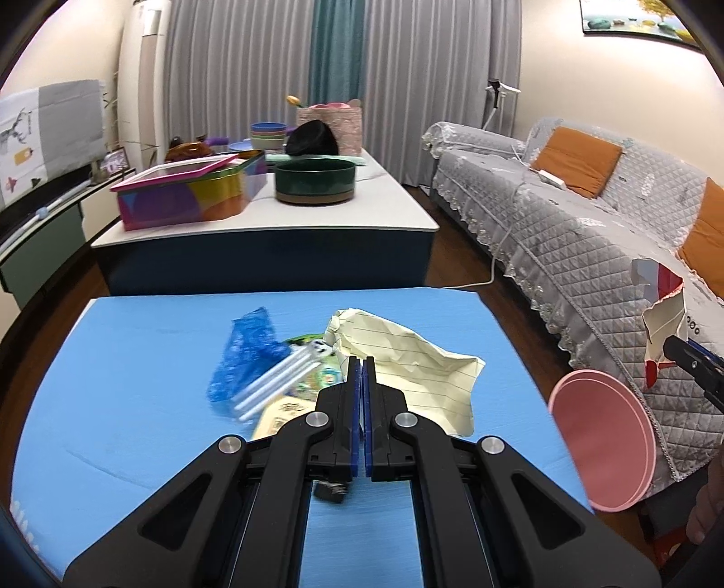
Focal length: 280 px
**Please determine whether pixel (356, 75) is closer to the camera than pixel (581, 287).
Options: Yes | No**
No

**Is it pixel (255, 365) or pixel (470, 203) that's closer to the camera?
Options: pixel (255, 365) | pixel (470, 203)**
pixel (255, 365)

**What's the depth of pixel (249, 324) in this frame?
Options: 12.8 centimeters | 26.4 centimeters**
26.4 centimeters

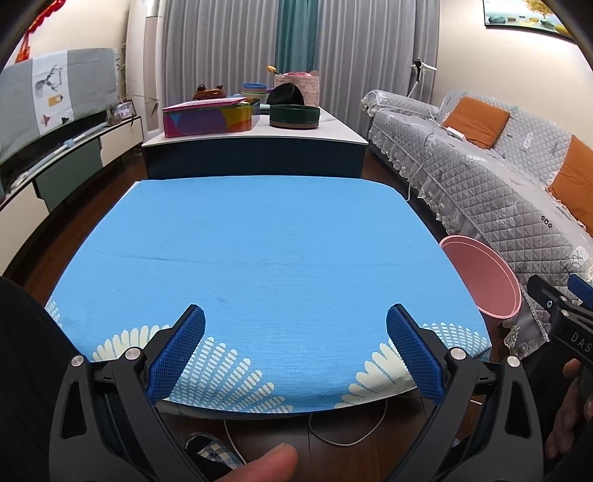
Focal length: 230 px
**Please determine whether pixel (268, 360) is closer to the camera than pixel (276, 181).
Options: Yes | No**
Yes

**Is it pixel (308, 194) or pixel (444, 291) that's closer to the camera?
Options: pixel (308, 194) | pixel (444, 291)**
pixel (444, 291)

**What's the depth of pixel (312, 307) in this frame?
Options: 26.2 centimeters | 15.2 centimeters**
26.2 centimeters

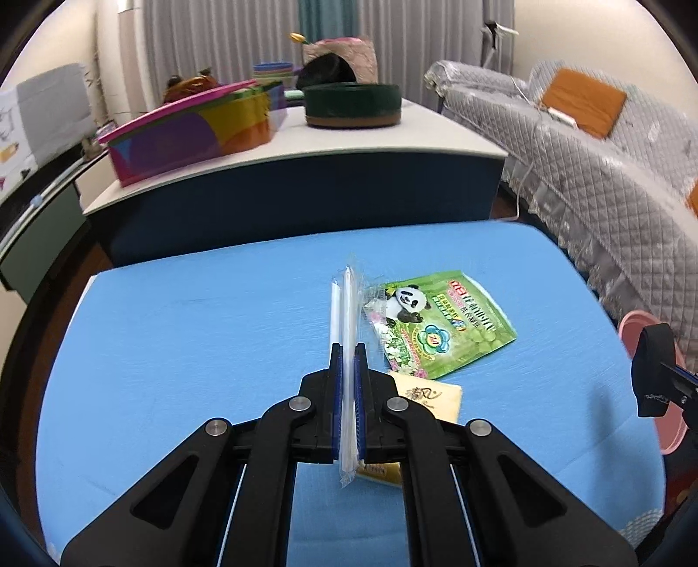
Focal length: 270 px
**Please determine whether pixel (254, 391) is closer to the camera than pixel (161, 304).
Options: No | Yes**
Yes

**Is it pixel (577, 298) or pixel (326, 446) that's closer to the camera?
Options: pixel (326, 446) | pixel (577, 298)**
pixel (326, 446)

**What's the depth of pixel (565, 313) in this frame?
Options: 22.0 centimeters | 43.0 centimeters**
22.0 centimeters

